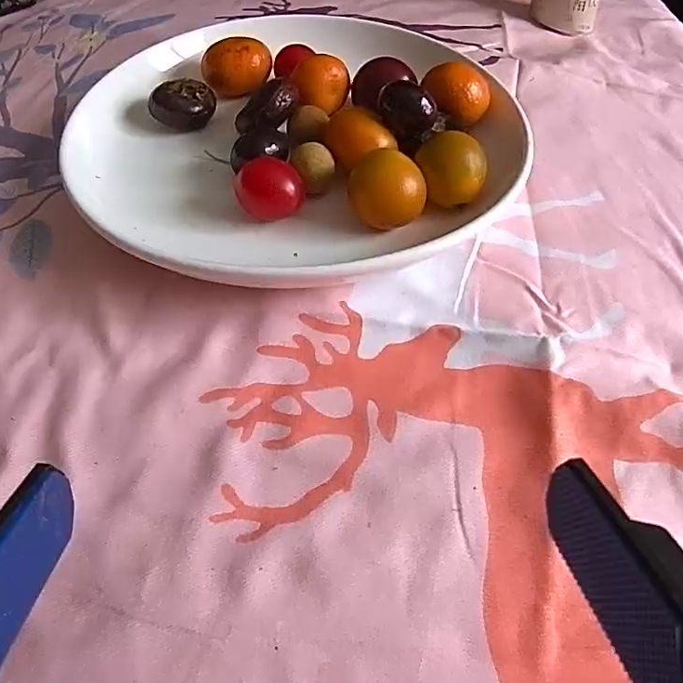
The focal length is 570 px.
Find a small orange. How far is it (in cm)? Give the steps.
Position in the image: (386, 186)
Edge pixels: (358, 162), (415, 219)
Size in pixels = √((415 - 358)² + (219 - 162)²) = 81 px
Physical size ≈ 3.7 cm
Depth = focal length · physical size / size in pixels = 570 · 3.7 / 81 = 26.0 cm
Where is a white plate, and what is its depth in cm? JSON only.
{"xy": [143, 182], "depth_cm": 29.8}
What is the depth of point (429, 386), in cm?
22.6
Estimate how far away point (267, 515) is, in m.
0.19
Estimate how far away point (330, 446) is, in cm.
21.0
